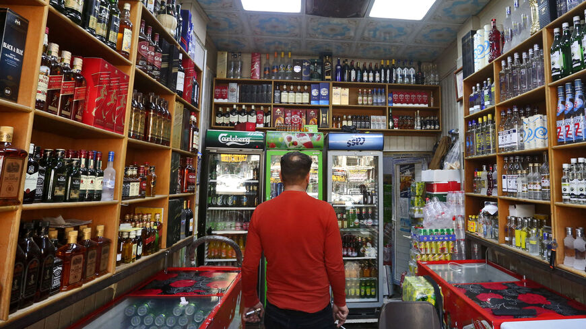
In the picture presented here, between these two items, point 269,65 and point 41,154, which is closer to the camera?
point 41,154

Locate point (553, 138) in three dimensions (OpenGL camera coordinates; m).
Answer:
(1.87, 0.18, -1.95)

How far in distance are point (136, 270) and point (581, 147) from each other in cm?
315

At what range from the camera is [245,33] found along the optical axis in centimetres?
426

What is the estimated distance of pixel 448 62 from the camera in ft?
14.9

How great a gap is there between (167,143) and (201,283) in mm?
1216

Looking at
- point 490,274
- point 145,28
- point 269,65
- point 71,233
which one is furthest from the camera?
point 269,65

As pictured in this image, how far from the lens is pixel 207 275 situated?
2.46 metres

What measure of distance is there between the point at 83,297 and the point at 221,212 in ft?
9.21

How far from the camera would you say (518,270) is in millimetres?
2547

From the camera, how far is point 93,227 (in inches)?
65.3

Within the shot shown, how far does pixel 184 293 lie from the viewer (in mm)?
2057

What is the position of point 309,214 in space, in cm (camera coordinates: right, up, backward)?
(10, -31, -170)

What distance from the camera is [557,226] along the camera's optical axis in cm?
192

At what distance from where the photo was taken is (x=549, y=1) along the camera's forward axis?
2.06 metres

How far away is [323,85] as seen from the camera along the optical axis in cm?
473

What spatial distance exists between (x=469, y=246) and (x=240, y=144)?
3.09 m

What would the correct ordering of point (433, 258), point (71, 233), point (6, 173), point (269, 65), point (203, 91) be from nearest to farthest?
point (6, 173), point (71, 233), point (433, 258), point (203, 91), point (269, 65)

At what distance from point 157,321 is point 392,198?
4224 millimetres

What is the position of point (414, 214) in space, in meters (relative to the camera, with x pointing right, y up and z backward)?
(1.54, -0.64, -3.45)

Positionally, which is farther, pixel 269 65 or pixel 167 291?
pixel 269 65

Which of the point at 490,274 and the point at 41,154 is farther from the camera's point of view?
the point at 490,274

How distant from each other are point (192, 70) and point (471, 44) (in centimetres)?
313
